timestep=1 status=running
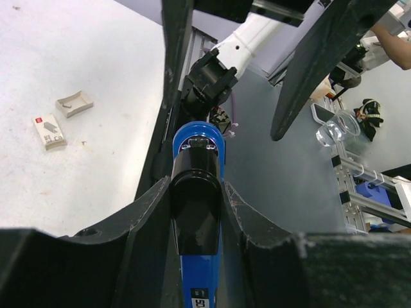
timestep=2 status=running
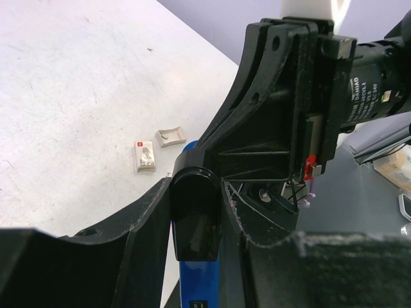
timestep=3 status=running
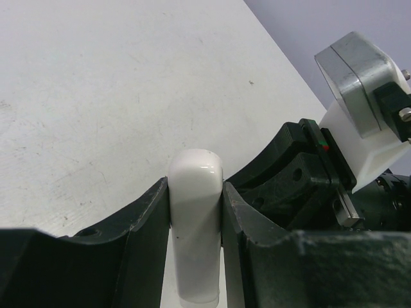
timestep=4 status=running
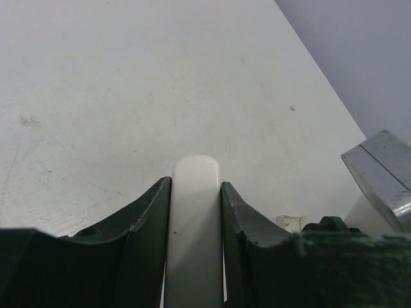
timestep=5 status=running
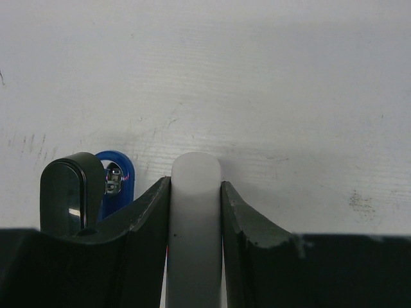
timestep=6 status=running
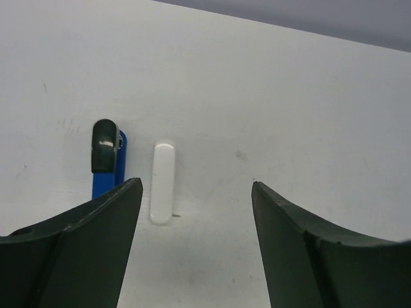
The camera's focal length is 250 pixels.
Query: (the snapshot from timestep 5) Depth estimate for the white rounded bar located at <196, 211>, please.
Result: 127 millimetres, roughly.
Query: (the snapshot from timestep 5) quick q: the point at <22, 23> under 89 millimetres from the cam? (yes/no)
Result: no
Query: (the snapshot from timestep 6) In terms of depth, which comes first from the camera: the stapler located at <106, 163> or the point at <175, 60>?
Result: The closer one is the stapler located at <106, 163>.
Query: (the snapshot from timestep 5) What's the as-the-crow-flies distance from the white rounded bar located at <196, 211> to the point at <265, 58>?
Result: About 131 millimetres, straight-line.
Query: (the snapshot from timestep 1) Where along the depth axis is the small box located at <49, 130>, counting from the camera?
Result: Around 384 millimetres.
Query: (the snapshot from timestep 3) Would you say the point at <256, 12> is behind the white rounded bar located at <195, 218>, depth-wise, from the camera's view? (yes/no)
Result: yes
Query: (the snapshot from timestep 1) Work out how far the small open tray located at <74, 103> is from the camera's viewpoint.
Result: I'd say 442 millimetres.
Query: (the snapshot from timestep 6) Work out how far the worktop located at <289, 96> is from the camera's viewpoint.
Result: Around 426 millimetres.
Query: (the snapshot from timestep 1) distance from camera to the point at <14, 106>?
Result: Maybe 393 millimetres.
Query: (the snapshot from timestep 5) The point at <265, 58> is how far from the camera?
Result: 192 millimetres from the camera.
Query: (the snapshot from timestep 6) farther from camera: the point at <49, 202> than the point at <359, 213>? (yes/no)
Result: no
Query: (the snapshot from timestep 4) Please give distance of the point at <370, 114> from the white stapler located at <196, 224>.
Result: That's roughly 658 millimetres.
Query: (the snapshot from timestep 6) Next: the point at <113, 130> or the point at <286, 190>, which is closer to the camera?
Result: The point at <113, 130> is closer.
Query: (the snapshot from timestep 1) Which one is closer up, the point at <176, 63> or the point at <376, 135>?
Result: The point at <176, 63>, by the look of it.
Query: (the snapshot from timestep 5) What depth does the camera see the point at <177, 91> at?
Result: I'd estimate 194 millimetres.
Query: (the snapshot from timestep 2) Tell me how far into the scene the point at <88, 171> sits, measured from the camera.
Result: Roughly 387 millimetres from the viewpoint.
